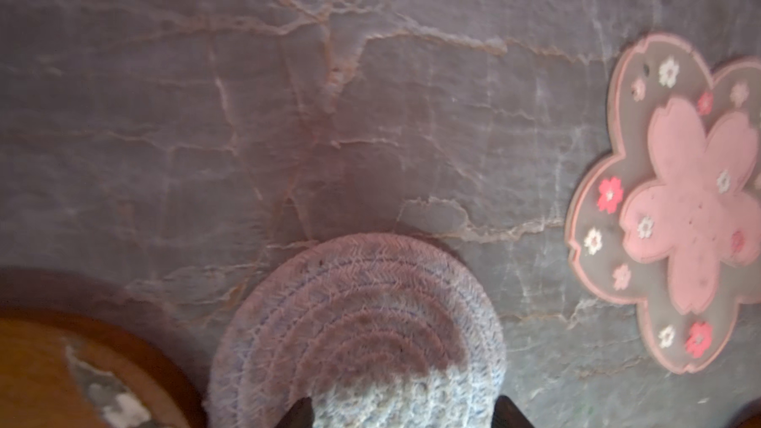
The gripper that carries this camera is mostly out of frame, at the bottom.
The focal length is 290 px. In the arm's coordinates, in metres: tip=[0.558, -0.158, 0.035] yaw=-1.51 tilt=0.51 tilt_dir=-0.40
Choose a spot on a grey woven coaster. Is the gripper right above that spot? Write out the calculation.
Grey woven coaster: pixel (367, 328)
Going straight down, the gripper lands at: (395, 395)
Gap right in the picture ≈ -0.010 m
Gap up in the picture ≈ 0.024 m
Picture right, in the arm's axes = (cos(yaw), sin(yaw)) = (cos(-1.51), sin(-1.51)) = (0.061, -0.998)
Picture up, in the arm's axes = (-sin(yaw), cos(yaw)) = (0.998, 0.061)
Move = gap right · picture right + gap up · picture up = -0.010 · (0.061, -0.998) + 0.024 · (0.998, 0.061) = (0.023, 0.011) m
Goal = tip + move = (0.558, -0.158) + (0.023, 0.011) = (0.581, -0.147) m
Length of the move = √(0.023² + 0.011²) = 0.025 m
Lined up (within 0.02 m)? 0.025 ≥ 0.02, so no
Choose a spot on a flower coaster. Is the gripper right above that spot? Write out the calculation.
Flower coaster: pixel (685, 222)
Going straight down, the gripper lands at: (395, 395)
Gap right in the picture ≈ 0.151 m
Gap up in the picture ≈ 0.063 m
Picture right, in the arm's axes = (cos(yaw), sin(yaw)) = (cos(-1.51), sin(-1.51)) = (0.061, -0.998)
Picture up, in the arm's axes = (-sin(yaw), cos(yaw)) = (0.998, 0.061)
Move = gap right · picture right + gap up · picture up = 0.151 · (0.061, -0.998) + 0.063 · (0.998, 0.061) = (0.072, -0.147) m
Goal = tip + move = (0.558, -0.158) + (0.072, -0.147) = (0.630, -0.305) m
Length of the move = √(0.072² + (-0.147)²) = 0.164 m
Lined up (within 0.02 m)? 0.164 ≥ 0.02, so no
